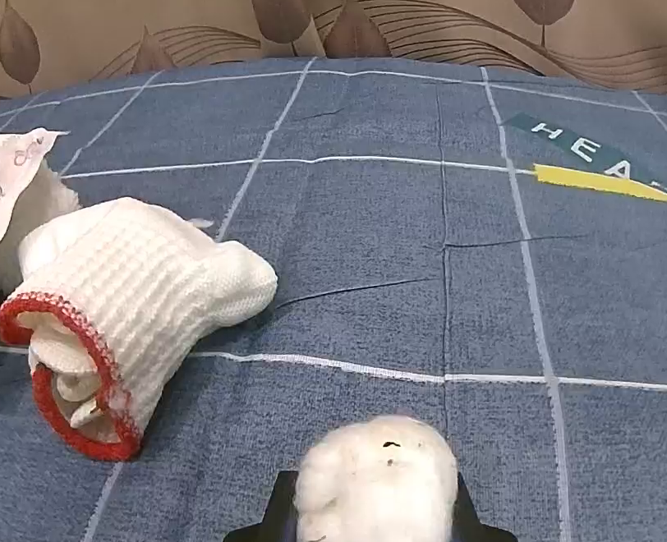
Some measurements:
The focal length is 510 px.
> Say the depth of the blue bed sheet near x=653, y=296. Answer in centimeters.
16.5 cm
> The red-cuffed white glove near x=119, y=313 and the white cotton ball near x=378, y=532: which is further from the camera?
the red-cuffed white glove
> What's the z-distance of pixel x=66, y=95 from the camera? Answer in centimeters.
36.8 cm
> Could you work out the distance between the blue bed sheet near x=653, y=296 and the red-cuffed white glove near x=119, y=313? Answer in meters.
0.180 m
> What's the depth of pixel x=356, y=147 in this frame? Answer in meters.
0.249 m
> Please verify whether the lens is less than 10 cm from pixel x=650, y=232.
no
